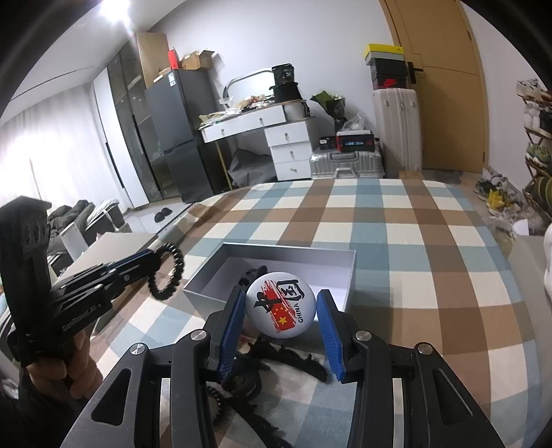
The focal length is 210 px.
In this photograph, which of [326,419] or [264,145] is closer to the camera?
[326,419]

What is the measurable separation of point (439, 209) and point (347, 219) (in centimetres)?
21.0

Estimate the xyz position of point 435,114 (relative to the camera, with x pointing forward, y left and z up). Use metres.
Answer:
(1.277, -1.372, 1.115)

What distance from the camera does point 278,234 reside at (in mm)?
408

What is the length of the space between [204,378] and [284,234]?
352 millimetres

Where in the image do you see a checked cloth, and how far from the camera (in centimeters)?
[397, 241], 31.4 centimeters

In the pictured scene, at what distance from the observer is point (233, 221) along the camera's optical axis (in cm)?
50.3

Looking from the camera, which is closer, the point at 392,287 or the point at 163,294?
the point at 163,294

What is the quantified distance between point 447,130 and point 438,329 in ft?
6.789

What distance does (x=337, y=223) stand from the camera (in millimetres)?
396

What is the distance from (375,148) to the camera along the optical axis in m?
1.168

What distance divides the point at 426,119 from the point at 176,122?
2.323 metres

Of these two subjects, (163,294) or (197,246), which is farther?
(197,246)

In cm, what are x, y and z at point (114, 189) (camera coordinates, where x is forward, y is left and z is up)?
(251.0, 264.9, 78.4)

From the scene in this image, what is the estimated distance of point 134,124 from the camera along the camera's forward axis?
1.825 metres

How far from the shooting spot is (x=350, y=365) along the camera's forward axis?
0.063 metres

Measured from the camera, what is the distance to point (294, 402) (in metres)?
0.158

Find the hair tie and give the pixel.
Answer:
[171, 276]

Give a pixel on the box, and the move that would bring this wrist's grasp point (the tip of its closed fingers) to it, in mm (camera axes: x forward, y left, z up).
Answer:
(311, 250), offset (118, -33, 24)

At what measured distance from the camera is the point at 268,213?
494mm

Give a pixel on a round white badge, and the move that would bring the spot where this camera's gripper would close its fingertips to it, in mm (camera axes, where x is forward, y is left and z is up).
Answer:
(280, 304), offset (-17, 2, 1)
